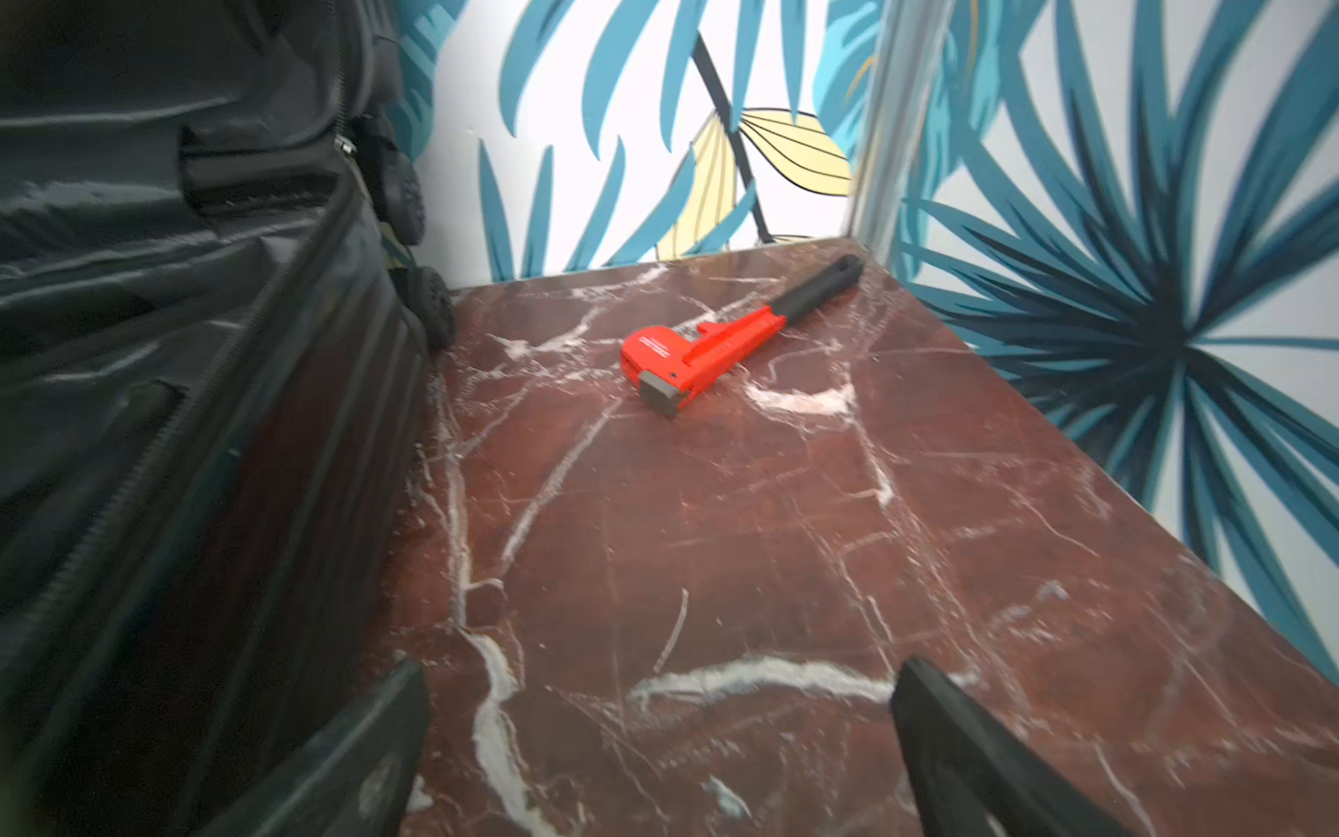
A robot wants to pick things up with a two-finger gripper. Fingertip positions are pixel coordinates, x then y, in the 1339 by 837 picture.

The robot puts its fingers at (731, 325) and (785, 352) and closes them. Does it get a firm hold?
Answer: Yes

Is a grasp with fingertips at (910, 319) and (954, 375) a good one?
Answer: No

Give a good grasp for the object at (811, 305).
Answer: [[729, 317], [810, 345]]

